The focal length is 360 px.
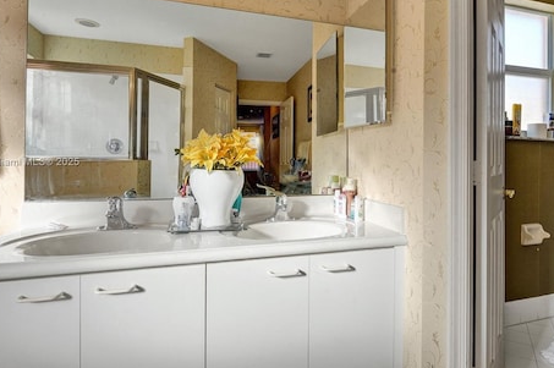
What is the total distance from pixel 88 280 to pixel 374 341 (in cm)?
105

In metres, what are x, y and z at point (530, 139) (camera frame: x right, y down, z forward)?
(1.68, -0.29, 2.20)

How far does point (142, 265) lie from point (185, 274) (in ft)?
0.44

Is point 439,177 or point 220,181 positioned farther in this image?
point 220,181

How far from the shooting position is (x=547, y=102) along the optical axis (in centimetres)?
240

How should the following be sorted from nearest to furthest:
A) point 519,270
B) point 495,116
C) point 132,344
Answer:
point 132,344 → point 495,116 → point 519,270

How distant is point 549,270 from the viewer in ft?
7.77

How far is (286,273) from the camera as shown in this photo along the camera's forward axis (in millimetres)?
1326

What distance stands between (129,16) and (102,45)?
185 mm

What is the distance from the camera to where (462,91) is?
1223 millimetres

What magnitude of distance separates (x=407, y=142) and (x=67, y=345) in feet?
4.43

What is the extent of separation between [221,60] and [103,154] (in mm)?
705

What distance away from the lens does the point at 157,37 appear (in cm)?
172

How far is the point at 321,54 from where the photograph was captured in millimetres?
1921

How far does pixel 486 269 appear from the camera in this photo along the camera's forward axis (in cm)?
132

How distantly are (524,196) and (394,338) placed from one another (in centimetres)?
152

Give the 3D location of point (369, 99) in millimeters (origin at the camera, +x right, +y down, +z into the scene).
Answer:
(454, -410, 1681)

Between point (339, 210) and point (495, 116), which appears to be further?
point (339, 210)

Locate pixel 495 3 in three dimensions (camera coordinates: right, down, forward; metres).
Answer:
(0.97, -0.80, 1.45)

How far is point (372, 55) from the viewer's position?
65.0 inches

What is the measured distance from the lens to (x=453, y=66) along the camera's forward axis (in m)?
1.22

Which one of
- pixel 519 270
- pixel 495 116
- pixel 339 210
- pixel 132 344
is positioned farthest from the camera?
pixel 519 270

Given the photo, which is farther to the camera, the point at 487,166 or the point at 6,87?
the point at 6,87
